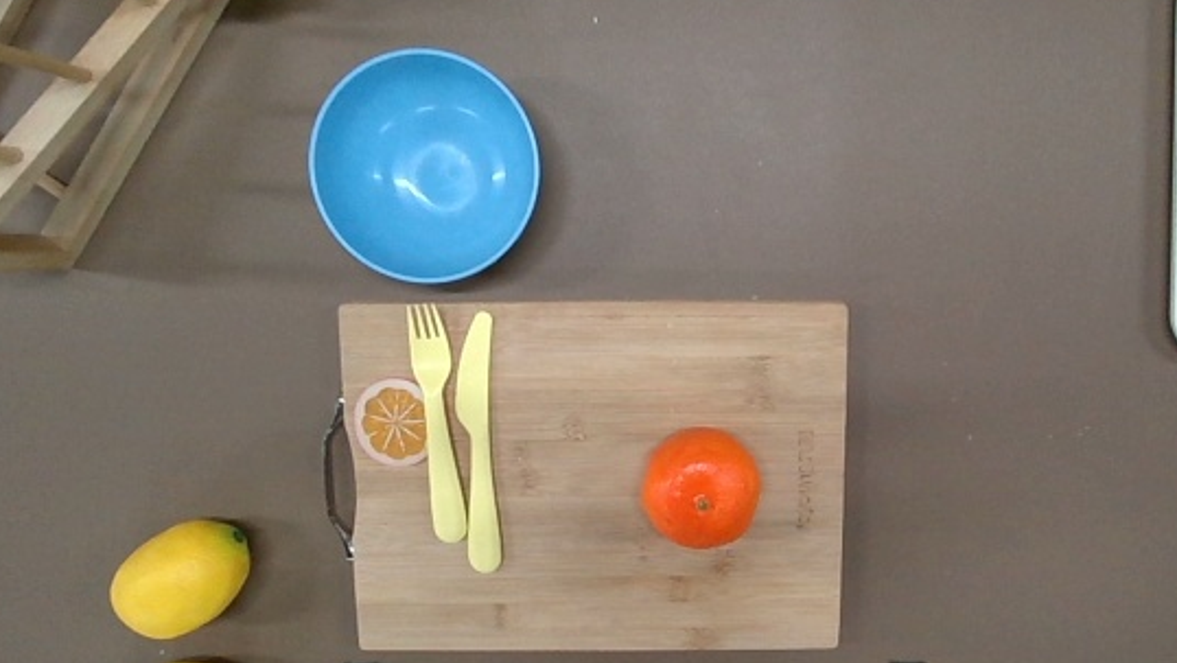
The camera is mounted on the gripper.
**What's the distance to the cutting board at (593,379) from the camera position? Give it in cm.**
55.3 centimetres

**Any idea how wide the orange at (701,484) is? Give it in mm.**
70 millimetres

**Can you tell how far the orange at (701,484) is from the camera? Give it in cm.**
50.4 centimetres

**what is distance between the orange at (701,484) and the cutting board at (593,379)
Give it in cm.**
10.5 centimetres

